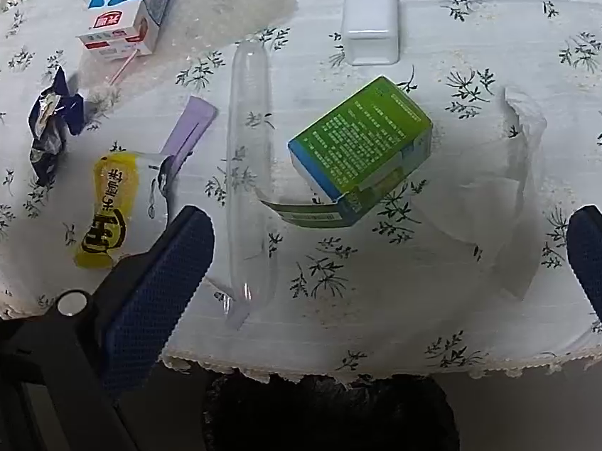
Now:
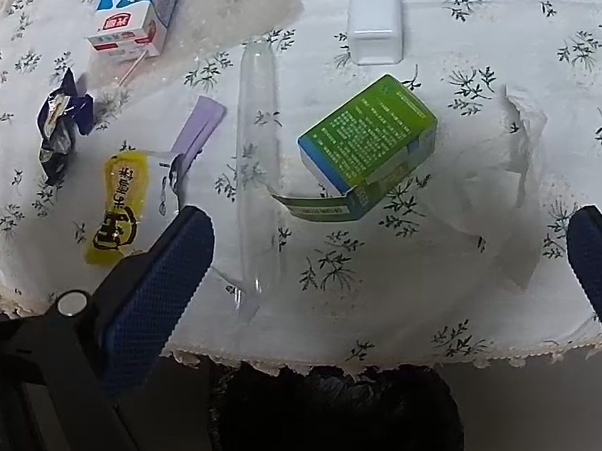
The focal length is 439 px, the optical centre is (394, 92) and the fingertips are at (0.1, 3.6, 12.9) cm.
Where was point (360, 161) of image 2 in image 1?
[352, 166]
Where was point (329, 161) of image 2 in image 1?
[320, 166]
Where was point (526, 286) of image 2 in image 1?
[523, 297]
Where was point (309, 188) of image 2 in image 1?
[300, 193]
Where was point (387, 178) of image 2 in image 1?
[381, 184]
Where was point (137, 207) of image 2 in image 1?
[126, 210]
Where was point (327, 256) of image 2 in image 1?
[318, 263]
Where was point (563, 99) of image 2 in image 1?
[564, 102]
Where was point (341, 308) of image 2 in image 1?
[332, 316]
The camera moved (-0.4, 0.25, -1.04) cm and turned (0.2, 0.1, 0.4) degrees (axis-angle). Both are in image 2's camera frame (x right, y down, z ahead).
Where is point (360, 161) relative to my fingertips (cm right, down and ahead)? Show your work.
In image 1: (352, 166)
Lens distortion: small
With the camera's turn undone = (352, 166) rotated by (-0.2, -0.1, -0.4) degrees = (352, 168)
Parallax in x = 352 - 360 = -8 px, too small to triangulate
Depth by eye ≈ 25.5 cm
Right of the camera = (x - centre x) * depth / focal length = (360 - 394) * 25.5 / 439 = -2.0 cm
Down from the camera = (y - centre y) * depth / focal length = (161 - 92) * 25.5 / 439 = 4.0 cm
From the fingertips = (right, down, depth) - fingertips = (-2.0, 4.0, 25.5) - (0.1, 3.6, 12.9) = (-2.1, 0.4, 12.6) cm
If I closed now, would that point be between the fingertips? no
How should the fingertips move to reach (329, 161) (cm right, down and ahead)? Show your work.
In image 1: (320, 166)
Lens distortion: small
With the camera's turn undone = (320, 166) rotated by (-0.2, -0.1, -0.4) degrees = (320, 168)
Parallax in x = 320 - 329 = -9 px, too small to triangulate
Depth by eye ≈ 25.5 cm
Right of the camera ≈ -3.9 cm
Down from the camera ≈ 4.1 cm
From the fingertips = (right, down, depth) - fingertips = (-3.9, 4.1, 25.5) - (0.1, 3.6, 12.9) = (-4.0, 0.5, 12.6) cm
If I closed now, would that point be between the fingertips? no
